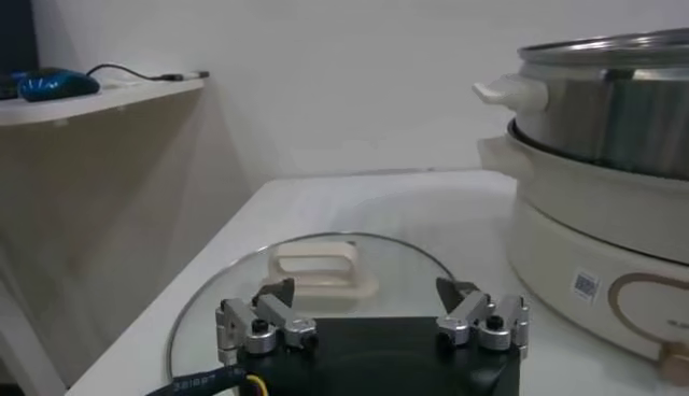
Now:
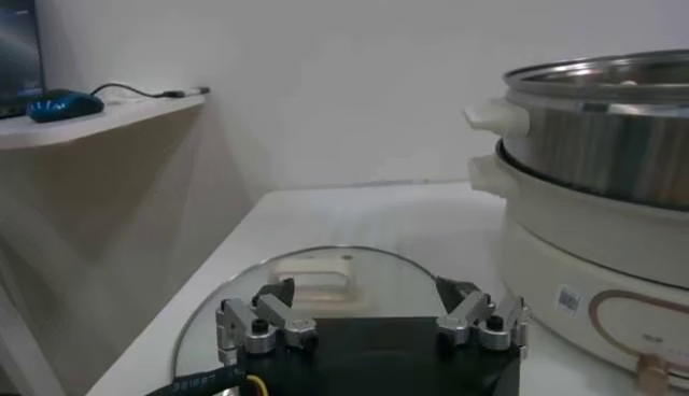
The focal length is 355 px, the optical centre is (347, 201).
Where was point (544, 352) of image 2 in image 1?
[559, 341]
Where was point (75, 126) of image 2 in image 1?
[68, 105]
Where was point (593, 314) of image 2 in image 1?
[613, 300]
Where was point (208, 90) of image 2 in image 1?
[207, 75]
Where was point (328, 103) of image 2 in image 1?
[331, 88]
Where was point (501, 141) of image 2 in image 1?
[513, 121]
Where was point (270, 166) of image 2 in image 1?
[271, 153]
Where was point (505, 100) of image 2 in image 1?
[519, 76]
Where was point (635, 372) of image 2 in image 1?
[658, 362]
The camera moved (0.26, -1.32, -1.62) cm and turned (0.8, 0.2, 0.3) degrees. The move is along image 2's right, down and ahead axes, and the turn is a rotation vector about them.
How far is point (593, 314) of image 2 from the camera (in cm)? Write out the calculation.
Same point in image 1: (613, 300)
Lens distortion: small
Corrected for the turn = (613, 300) rotated by (-0.8, -0.2, -0.3) degrees = (613, 304)
Disparity in x = 613 − 593 = 20 px
Pixels from centre = 613 − 347 = 266 px
Depth = (focal length × move right − pixels from centre × move ahead) / disparity = (355 × 0.26 − 266 × (-1.62)) / 20 = (92.3 − (-430.92)) / 20 = 523.22 / 20 = 26.2 cm
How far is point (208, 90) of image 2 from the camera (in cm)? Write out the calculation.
Same point in image 1: (207, 75)
Lens distortion: small
Corrected for the turn = (207, 75) rotated by (-0.8, -0.2, -0.3) degrees = (206, 81)
Disparity in y = 81 − 90 = -9 px, too small to triangulate
Depth ≈ 68.7 cm
